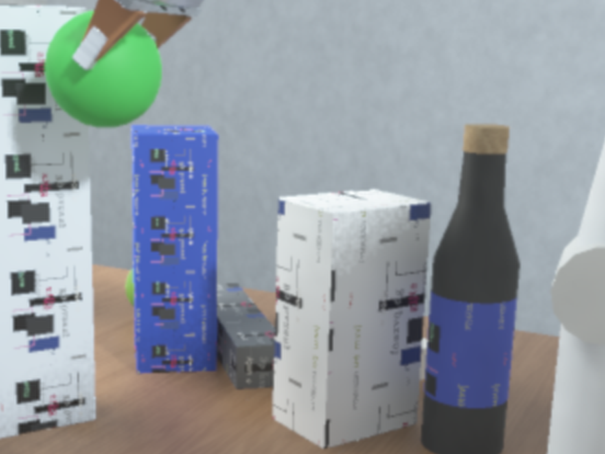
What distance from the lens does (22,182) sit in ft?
2.165

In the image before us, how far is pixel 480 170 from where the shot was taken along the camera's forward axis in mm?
649

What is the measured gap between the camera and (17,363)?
0.680m

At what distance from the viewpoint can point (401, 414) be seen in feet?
2.372

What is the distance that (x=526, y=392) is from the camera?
81.1 centimetres

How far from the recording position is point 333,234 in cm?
65.3

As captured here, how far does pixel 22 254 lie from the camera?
0.668m

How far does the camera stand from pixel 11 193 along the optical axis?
65.7 centimetres

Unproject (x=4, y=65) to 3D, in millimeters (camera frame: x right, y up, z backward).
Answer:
(-196, 106, -640)

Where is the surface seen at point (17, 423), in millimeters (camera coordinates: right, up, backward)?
(-206, -142, -687)

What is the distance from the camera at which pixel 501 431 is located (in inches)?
26.80
